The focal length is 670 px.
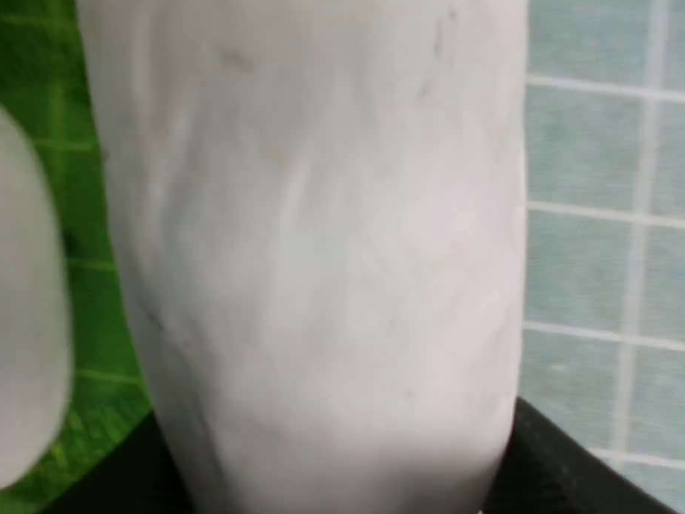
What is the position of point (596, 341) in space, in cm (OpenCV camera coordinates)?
(8.2, 2.7, 22.3)

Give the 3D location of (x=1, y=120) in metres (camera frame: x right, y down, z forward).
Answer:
(-0.096, -0.038, 0.189)

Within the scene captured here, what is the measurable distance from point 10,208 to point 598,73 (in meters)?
0.179

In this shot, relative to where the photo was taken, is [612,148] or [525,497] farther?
[612,148]

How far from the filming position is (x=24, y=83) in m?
0.216

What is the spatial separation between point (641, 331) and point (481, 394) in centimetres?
15.5

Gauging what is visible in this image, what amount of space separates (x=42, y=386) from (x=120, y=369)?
2.9cm

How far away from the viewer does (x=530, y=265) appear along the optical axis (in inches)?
8.71

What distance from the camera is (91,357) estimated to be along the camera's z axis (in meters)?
0.228

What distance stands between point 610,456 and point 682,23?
139 millimetres

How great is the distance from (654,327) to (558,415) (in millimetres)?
42

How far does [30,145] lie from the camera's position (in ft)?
0.719

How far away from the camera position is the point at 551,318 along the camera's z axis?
0.222 meters

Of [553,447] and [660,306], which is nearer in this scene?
[553,447]

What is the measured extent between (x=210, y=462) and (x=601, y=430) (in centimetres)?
18.1

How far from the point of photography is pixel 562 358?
0.223 metres

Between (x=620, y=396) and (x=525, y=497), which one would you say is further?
(x=620, y=396)

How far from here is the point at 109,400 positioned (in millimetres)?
229

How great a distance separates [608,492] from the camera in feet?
0.273

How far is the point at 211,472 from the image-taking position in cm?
7.9

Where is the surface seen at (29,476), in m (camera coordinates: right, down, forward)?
(-0.109, 0.076, 0.231)
